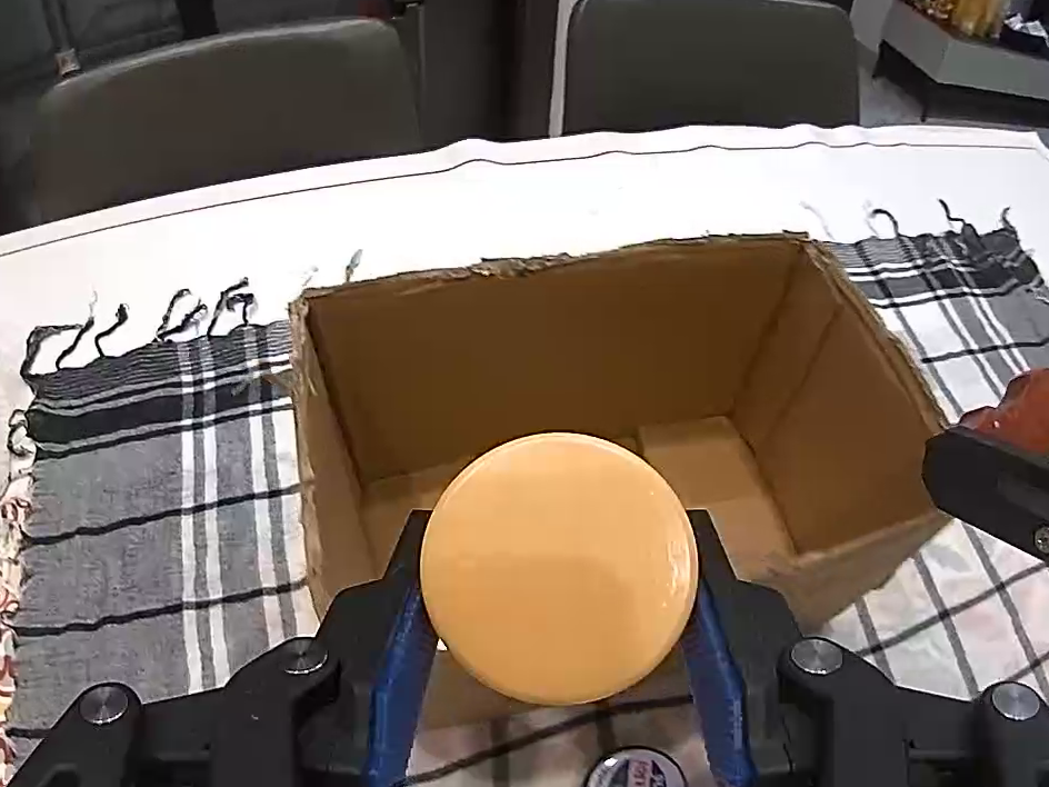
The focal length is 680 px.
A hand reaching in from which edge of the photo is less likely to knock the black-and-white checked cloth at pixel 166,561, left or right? Right
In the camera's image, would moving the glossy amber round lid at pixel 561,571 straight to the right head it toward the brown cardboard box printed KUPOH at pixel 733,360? Yes
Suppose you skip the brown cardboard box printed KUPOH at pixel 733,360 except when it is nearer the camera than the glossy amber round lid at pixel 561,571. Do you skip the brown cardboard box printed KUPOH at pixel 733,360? Yes
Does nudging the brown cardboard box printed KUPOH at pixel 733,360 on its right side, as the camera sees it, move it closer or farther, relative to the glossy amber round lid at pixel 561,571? Closer
